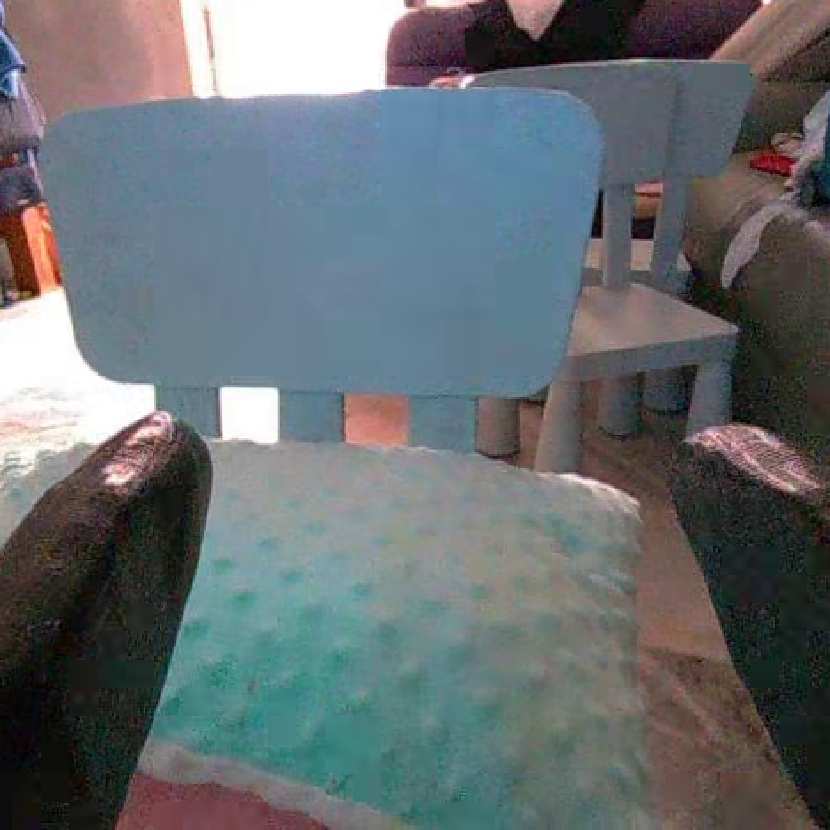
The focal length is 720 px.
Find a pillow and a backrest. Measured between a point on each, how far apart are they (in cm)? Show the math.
Pillow: pixel (407, 642), depth ~ 26.4 cm
Backrest: pixel (316, 249), depth ~ 47.5 cm
Gap across the image ~ 19.5 cm
Depth gap = 47.5 - 26.4 = 21.1 cm
Straight-line distance = sqrt(gap across the image**2 + depth gap**2) = sqrt(19.5**2 + 21.1**2) = 28.7 cm
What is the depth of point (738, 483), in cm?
8.5
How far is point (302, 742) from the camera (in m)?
0.250
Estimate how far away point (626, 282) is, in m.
1.294
